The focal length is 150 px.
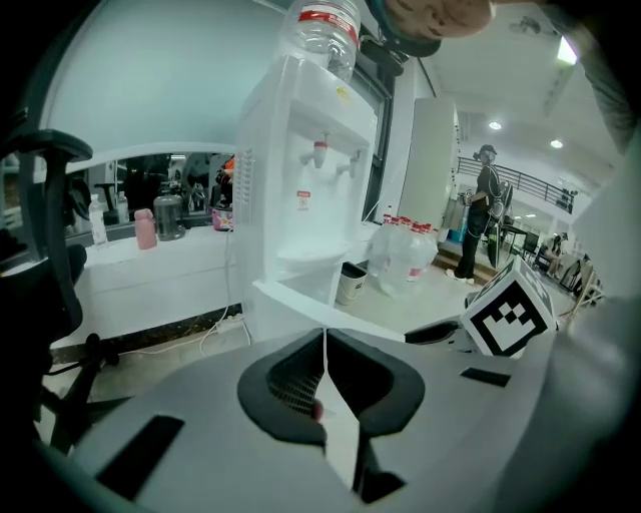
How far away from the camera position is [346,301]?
0.824 m

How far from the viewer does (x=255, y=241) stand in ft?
0.944

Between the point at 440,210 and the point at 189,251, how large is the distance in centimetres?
176.0

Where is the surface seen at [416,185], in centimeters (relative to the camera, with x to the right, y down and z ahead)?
(92.2, -67.9, 126.0)

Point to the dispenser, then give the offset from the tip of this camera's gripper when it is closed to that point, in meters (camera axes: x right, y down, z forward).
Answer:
(311, 191), offset (-0.029, -0.194, 0.208)

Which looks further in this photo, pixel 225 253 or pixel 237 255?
pixel 225 253

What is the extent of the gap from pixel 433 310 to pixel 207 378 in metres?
1.204

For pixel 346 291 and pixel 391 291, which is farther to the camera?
pixel 391 291

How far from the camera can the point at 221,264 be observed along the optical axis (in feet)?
1.670

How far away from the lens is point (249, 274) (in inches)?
14.32

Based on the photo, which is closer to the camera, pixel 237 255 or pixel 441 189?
pixel 237 255

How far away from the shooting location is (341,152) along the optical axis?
32.8 cm

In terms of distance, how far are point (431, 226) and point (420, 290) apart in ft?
1.694

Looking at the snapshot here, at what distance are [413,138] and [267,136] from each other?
1684 mm

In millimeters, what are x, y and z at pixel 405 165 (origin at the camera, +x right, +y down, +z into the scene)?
(836, -897, 1272)

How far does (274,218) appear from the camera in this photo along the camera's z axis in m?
0.252

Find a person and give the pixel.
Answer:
(486, 201)

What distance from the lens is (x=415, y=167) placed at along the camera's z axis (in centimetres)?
121.8

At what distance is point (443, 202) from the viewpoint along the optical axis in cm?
112.2
